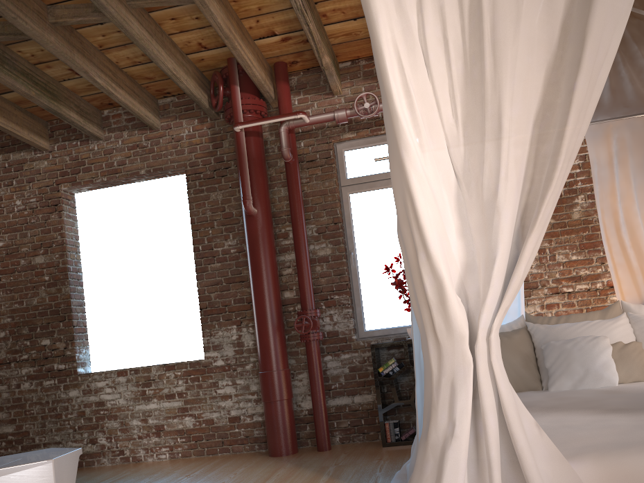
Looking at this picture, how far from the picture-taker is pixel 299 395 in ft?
17.5

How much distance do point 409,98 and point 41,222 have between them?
17.1 ft

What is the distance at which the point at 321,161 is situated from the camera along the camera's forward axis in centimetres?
558

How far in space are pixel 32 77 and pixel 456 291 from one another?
14.9 ft

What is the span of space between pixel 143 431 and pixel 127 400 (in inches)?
12.9

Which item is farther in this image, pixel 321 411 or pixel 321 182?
pixel 321 182

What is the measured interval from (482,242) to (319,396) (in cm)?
355

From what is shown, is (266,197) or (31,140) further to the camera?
(31,140)

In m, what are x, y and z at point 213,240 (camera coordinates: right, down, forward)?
(-1.00, -0.01, 5.70)

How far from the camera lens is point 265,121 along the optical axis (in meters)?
5.14

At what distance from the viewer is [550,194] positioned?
67.6 inches

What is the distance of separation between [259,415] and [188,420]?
2.25 feet

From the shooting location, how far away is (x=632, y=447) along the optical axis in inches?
70.9

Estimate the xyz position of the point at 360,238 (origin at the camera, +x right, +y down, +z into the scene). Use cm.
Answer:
(34, -3, 551)

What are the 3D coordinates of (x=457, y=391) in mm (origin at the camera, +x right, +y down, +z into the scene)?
(386, 425, 1697)

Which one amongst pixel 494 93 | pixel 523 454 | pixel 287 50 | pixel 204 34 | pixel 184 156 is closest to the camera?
pixel 523 454

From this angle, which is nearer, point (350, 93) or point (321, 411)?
point (321, 411)

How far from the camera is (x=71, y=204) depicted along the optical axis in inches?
246

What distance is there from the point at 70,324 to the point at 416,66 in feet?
16.5

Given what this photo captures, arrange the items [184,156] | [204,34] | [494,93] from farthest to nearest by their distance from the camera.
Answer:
[184,156]
[204,34]
[494,93]

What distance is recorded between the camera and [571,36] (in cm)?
181

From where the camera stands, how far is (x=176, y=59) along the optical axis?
5.03 meters

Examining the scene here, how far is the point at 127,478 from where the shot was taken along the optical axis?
489 cm
